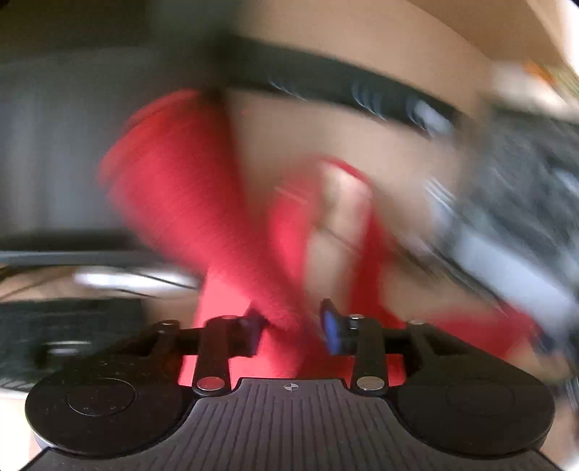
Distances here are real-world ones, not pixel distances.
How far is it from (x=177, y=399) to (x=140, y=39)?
326 millimetres

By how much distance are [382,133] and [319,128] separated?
13.1 centimetres

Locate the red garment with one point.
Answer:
[188,188]

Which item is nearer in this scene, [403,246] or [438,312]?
[438,312]

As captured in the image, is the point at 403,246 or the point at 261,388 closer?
the point at 261,388

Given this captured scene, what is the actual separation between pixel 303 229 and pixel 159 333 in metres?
0.262

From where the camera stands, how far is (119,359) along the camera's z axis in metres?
0.064

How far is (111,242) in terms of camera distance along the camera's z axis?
27.0cm

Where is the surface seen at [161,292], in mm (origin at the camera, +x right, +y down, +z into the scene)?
(-167, 60, 328)

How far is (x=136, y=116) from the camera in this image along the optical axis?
0.762 feet

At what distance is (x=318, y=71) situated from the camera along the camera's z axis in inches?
14.48

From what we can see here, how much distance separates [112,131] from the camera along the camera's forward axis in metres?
0.228

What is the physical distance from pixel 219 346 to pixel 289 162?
1.269 feet

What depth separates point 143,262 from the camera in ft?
1.075

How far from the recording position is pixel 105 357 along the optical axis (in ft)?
0.208

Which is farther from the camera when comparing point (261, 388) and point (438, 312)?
point (438, 312)

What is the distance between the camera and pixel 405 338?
89 millimetres

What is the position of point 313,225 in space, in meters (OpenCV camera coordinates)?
(0.028, -0.025, 0.338)
